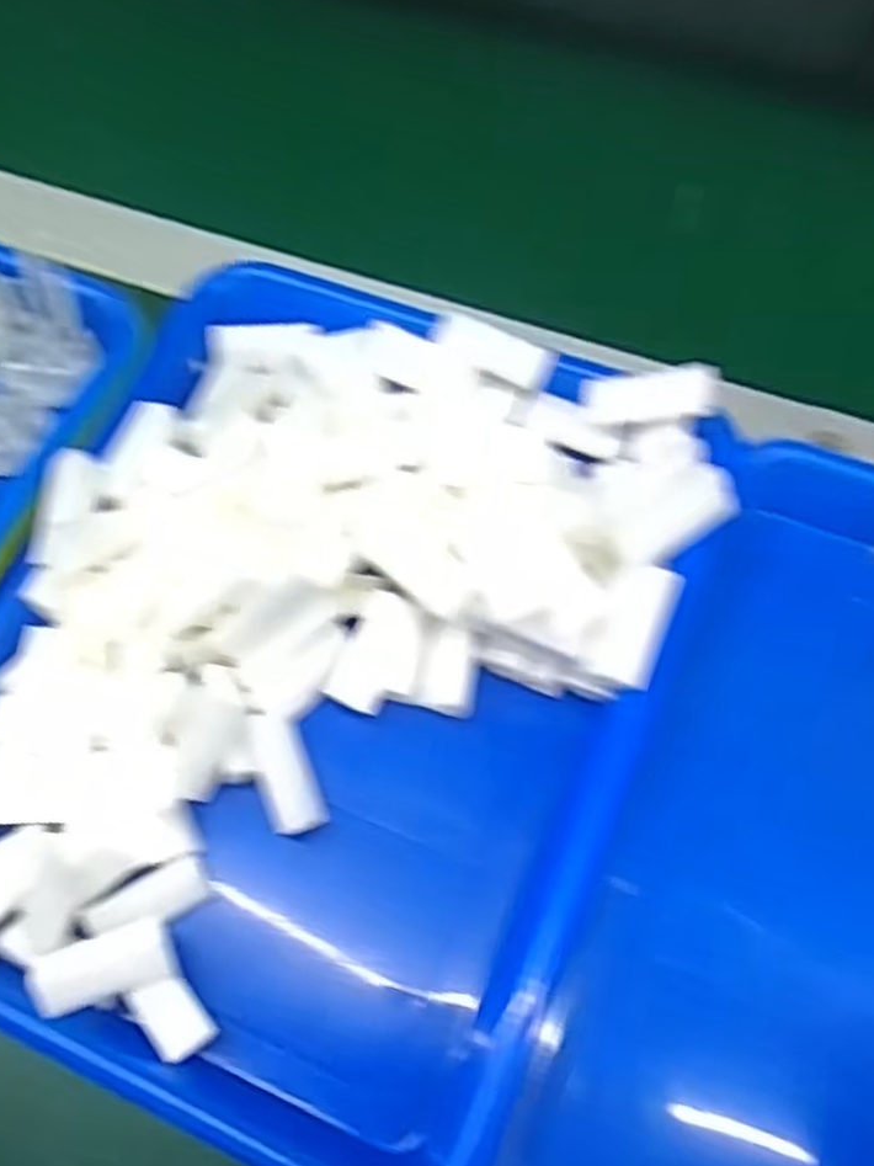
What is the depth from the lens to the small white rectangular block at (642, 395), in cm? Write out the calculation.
Opposite edges: (581, 404), (720, 386)
True span across the line of sight ≈ 5.5 cm
Span in pixels = √((720 − 581)² + (404 − 386)²) = 140 px
Focal length ≈ 910 px
Depth = focal length × true span / span in pixels = 910 × 5.5 / 140 = 35.8 cm
